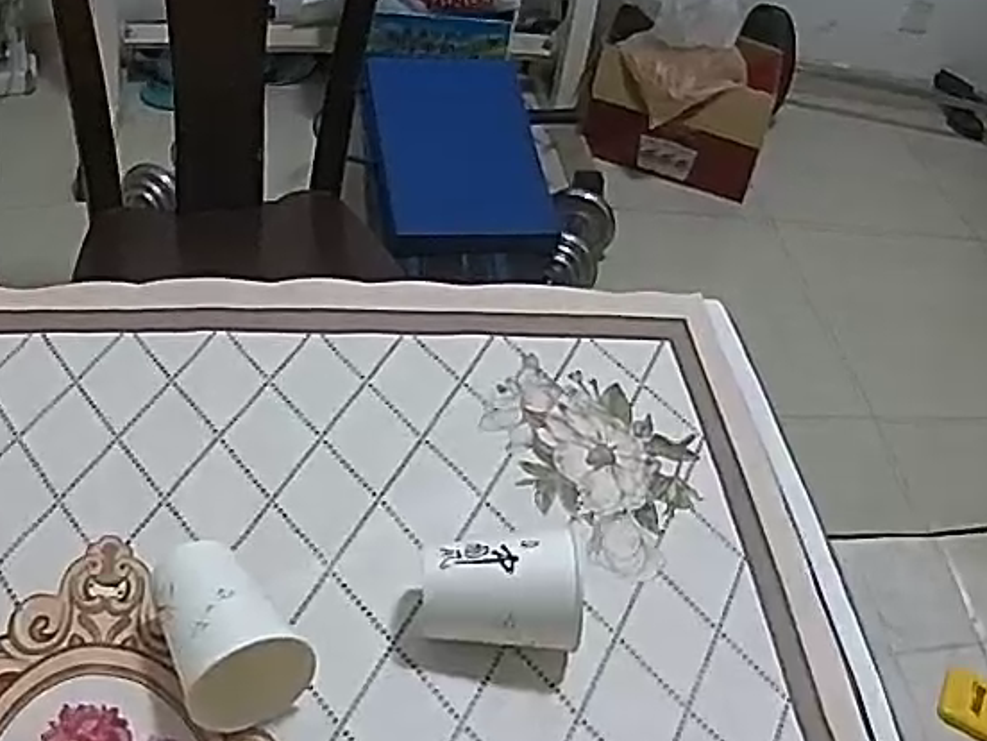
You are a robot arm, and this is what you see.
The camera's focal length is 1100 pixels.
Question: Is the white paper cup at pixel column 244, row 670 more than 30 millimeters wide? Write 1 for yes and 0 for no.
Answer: 1

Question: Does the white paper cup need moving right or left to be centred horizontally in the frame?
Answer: right

